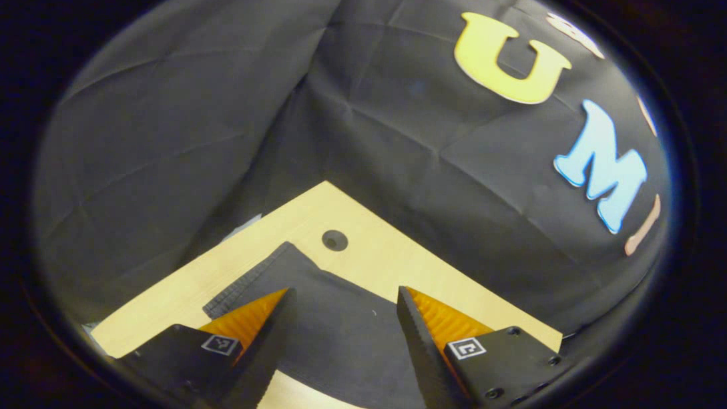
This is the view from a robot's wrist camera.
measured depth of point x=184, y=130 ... 53.1 centimeters
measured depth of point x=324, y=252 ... 46.1 centimeters
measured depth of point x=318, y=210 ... 56.6 centimeters
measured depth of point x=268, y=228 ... 45.7 centimeters
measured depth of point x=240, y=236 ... 40.4 centimeters
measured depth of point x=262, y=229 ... 44.7 centimeters
